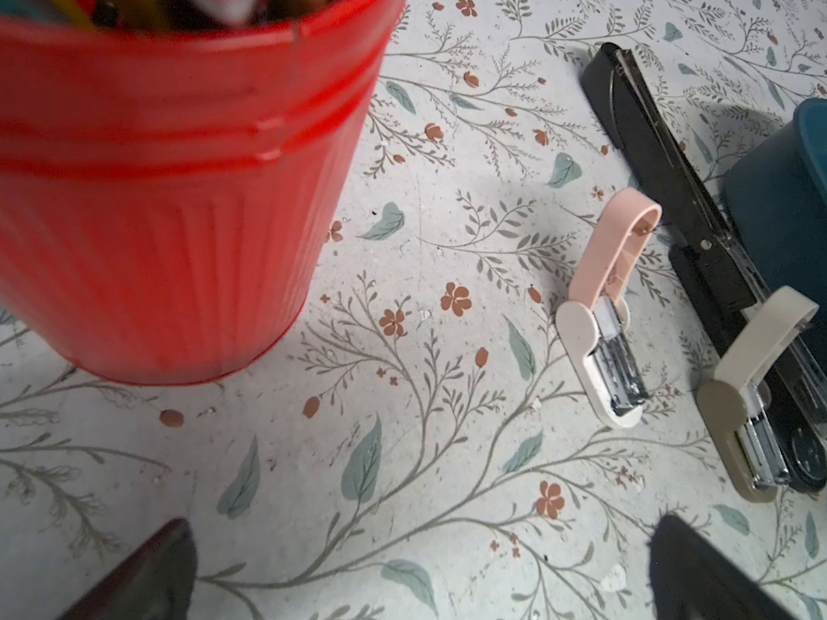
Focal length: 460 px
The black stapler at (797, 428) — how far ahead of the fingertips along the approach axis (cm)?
The black stapler at (797, 428): 14.1 cm.
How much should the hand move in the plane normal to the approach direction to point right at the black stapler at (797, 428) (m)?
Shift 0.223 m right and 0.107 m down.
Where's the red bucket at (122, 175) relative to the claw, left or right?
Left!
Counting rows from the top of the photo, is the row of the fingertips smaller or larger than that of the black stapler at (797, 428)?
The row number is larger for the fingertips.
